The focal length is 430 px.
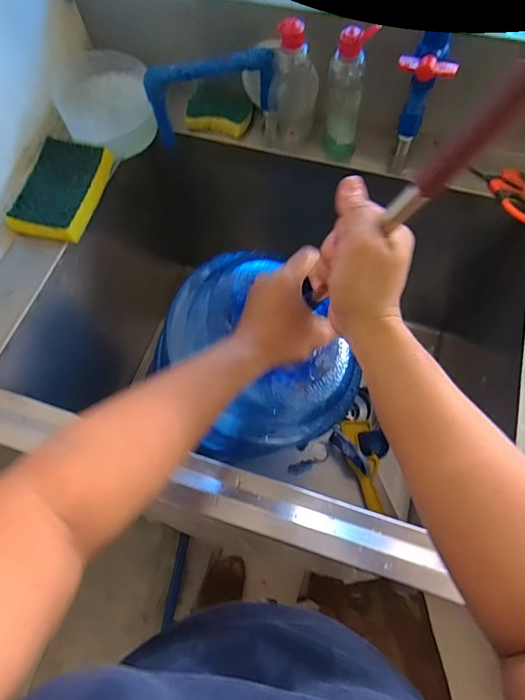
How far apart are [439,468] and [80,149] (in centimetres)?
60.9

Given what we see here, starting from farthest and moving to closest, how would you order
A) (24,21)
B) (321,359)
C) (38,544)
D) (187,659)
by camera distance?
(24,21)
(321,359)
(187,659)
(38,544)

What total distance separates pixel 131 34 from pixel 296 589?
51.65 inches

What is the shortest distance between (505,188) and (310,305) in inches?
15.26

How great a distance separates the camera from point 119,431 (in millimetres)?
303

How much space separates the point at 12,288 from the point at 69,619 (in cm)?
84.2

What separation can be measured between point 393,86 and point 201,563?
3.768 ft

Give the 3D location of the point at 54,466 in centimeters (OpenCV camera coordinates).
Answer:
(-13.1, 7.4, 27.0)

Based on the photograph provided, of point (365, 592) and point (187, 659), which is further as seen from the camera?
point (365, 592)

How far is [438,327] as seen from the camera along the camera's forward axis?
95.6 centimetres

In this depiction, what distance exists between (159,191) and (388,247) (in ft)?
1.811

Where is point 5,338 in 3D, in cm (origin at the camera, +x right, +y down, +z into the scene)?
(-31.7, -1.4, 52.9)

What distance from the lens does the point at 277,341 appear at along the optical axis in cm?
39.7

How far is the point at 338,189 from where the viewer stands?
324 millimetres

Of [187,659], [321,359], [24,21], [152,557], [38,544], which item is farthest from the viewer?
[152,557]

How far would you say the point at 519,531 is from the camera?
0.236m

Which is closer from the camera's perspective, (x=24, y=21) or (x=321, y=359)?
(x=321, y=359)

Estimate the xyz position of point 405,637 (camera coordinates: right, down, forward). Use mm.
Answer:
(359, 721, 1076)

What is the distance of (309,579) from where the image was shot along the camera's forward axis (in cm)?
119.7

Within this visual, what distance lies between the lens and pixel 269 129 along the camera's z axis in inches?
25.67

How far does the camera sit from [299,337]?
1.310 ft

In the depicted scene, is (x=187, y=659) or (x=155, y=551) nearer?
(x=187, y=659)

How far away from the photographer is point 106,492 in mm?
282
